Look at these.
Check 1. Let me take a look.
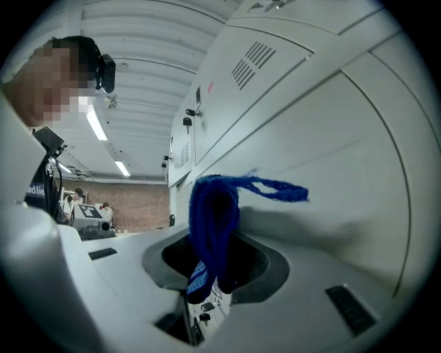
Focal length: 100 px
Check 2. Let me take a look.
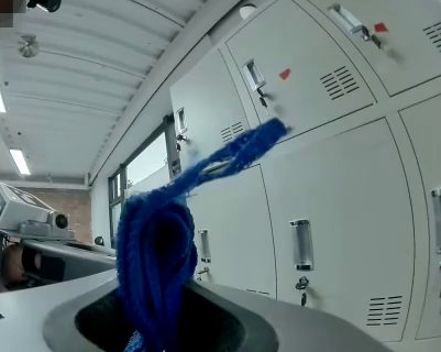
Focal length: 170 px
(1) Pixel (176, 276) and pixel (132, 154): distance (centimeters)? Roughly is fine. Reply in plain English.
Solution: Straight line: 325 cm.
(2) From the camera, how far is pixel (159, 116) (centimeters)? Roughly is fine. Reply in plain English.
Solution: Approximately 214 cm.
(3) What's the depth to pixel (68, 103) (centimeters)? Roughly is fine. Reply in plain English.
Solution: I'd say 146 cm.
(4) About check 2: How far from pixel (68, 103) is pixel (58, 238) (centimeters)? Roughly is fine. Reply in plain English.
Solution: 240 cm
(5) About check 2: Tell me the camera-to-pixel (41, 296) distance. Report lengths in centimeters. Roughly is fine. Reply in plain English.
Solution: Pixel (41, 296) sits about 3 cm away.
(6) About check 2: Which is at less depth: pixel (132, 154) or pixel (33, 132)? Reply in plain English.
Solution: Pixel (33, 132), by the look of it.
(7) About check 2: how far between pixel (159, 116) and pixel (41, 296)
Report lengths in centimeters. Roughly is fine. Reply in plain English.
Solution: Estimated: 241 cm.
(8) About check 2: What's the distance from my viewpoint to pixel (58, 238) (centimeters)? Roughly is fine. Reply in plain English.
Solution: The camera is 11 cm from pixel (58, 238).
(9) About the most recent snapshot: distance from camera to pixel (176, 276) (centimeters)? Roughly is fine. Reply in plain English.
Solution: The camera is 8 cm from pixel (176, 276).
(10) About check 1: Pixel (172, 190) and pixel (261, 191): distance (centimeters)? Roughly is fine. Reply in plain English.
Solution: Close to 463 cm.
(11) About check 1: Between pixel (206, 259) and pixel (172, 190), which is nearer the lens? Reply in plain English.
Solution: Going with pixel (206, 259).
